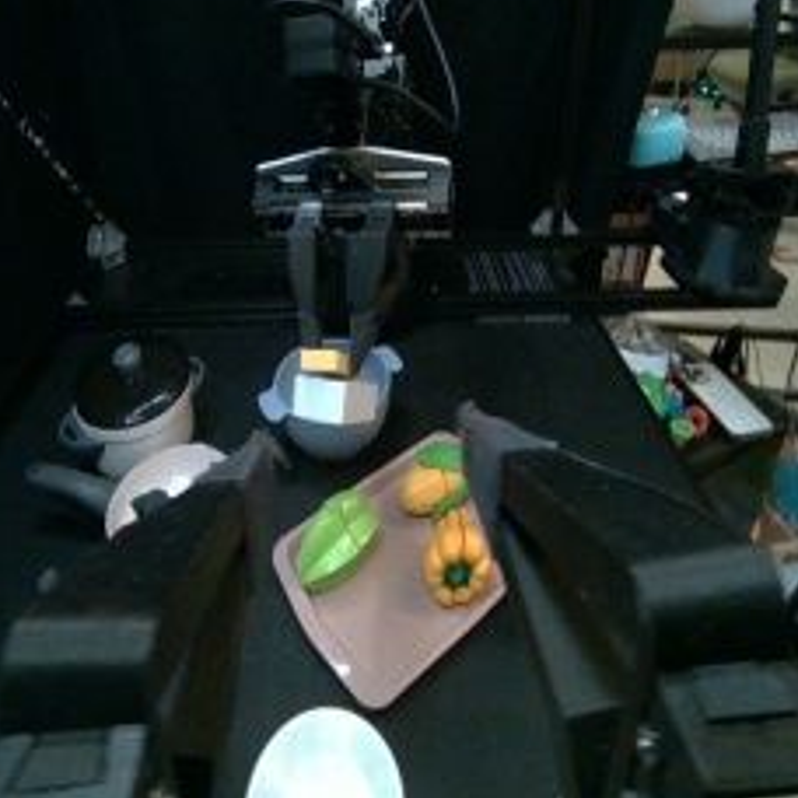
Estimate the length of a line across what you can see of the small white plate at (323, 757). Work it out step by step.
Actual size ≈ 8.7 cm
Edges: (260, 756), (393, 756)
Size in pixels = 393 - 260 = 133 px
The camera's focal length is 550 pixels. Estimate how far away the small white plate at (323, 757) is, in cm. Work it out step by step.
Distance = focal length * actual size / size in pixels = 550 * 8.7 / 133 = 36.0 cm
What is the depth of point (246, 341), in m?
0.713
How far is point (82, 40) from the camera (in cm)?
77.1
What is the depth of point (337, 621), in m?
0.428
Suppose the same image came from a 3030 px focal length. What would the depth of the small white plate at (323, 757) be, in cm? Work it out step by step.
Distance = focal length * actual size / size in pixels = 3030 * 8.7 / 133 = 198.2 cm
